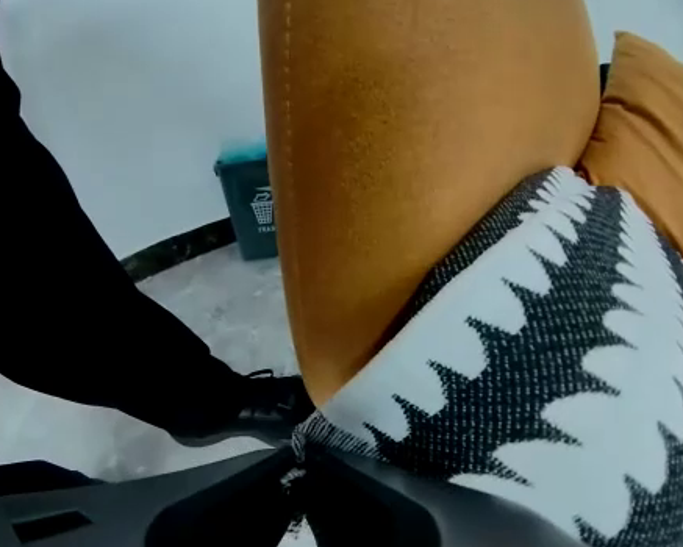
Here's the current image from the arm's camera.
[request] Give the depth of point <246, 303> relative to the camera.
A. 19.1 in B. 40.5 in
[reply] A
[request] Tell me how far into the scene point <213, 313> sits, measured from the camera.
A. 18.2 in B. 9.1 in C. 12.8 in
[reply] A
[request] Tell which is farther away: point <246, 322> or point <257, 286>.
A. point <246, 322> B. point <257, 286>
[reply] B
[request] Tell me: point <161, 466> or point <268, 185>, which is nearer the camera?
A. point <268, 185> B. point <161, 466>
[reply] B
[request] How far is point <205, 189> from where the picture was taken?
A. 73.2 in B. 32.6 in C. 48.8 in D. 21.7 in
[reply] D
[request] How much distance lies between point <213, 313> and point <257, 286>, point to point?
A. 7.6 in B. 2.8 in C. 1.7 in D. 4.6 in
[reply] D
